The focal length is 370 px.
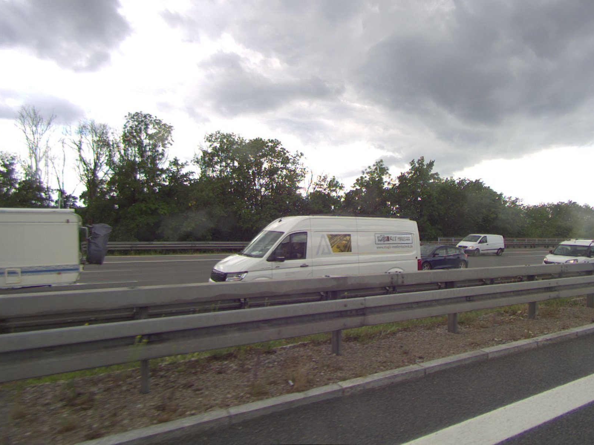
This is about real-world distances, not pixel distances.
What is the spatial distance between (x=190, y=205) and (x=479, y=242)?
4333 centimetres

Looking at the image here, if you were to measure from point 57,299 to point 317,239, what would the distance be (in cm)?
762

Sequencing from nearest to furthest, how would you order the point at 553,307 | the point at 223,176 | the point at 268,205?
the point at 553,307, the point at 268,205, the point at 223,176

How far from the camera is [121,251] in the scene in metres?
12.1

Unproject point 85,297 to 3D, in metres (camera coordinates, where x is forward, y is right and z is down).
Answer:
(11.10, -6.25, 2.15)

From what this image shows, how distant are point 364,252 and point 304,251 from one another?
197cm

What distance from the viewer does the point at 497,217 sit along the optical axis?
50738 millimetres

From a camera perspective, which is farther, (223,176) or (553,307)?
(223,176)

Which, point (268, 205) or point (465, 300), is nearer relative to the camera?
point (465, 300)

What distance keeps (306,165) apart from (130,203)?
28.2 meters

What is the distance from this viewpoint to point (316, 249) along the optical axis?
10.2 metres

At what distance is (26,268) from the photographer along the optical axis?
1058 cm

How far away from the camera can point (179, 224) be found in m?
48.8

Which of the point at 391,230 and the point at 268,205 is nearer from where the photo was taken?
the point at 391,230

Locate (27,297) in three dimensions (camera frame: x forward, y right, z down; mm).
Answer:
(10814, -7682, 2076)

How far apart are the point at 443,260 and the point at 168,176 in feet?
133

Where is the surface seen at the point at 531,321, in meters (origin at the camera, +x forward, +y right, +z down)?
(5.46, 3.63, 1.47)

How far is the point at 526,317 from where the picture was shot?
585cm

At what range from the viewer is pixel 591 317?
5.59 metres

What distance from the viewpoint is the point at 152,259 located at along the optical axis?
71.7 feet

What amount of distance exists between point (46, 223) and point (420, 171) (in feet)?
152

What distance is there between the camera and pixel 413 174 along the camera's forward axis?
164ft

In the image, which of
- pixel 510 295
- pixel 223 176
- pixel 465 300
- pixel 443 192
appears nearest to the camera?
pixel 465 300
